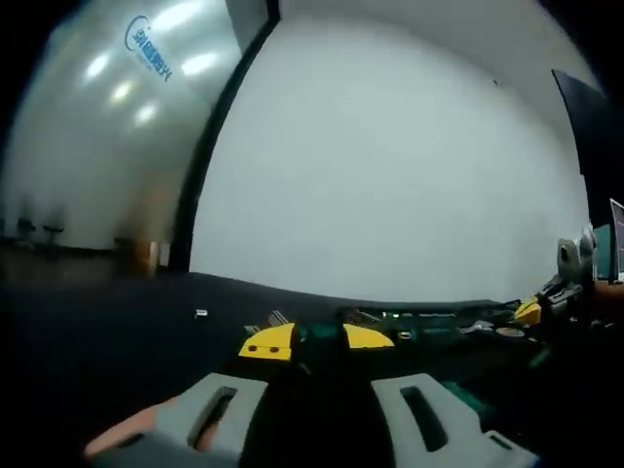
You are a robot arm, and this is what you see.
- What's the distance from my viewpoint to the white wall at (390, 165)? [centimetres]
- around 67.0 centimeters
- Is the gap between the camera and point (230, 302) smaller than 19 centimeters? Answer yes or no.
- no
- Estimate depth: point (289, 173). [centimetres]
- around 65.7 centimeters
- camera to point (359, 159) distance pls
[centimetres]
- around 66.8 centimeters
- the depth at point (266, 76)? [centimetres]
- around 69.6 centimeters
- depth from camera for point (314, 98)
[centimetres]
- around 68.8 centimeters
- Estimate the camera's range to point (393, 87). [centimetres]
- around 70.7 centimeters
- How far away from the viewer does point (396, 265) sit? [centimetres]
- around 64.3 centimeters
